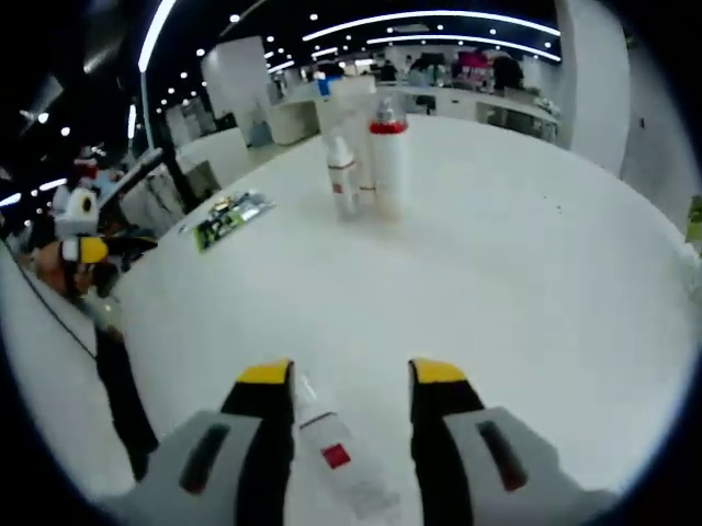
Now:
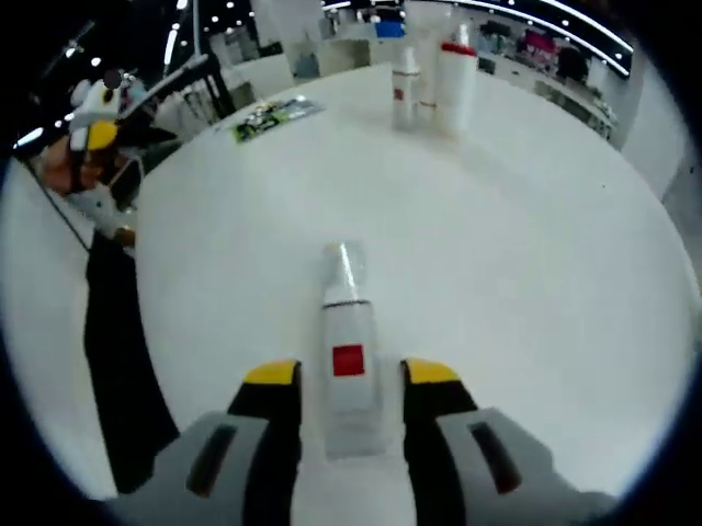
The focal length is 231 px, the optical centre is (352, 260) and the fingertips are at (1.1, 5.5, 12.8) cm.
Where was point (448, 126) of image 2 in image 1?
[389, 209]
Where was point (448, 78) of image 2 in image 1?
[381, 161]
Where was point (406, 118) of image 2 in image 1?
[349, 209]
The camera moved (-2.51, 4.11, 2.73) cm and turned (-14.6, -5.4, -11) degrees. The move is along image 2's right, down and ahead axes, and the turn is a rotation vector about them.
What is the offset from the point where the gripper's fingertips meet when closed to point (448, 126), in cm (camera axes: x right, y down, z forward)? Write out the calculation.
Match in image 1: (389, 209)
Lens distortion: too large to triangulate
Estimated depth ≈ 22.8 cm
Right of the camera ≈ 11.7 cm
Down from the camera ≈ -16.3 cm
Offset = (right, down, depth) − fingertips = (11.7, -16.3, 22.8) − (1.1, 5.5, 12.8) = (10.6, -21.8, 10.0) cm
Between the fingers? no
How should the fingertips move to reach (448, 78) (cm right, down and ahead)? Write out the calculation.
Match in image 1: (381, 161)
Lens distortion: too large to triangulate
Estimated depth ≈ 17.2 cm
Right of the camera ≈ 10.2 cm
Down from the camera ≈ -19.5 cm
Offset = (right, down, depth) − fingertips = (10.2, -19.5, 17.2) − (1.1, 5.5, 12.8) = (9.1, -25.0, 4.4) cm
Between the fingers? no
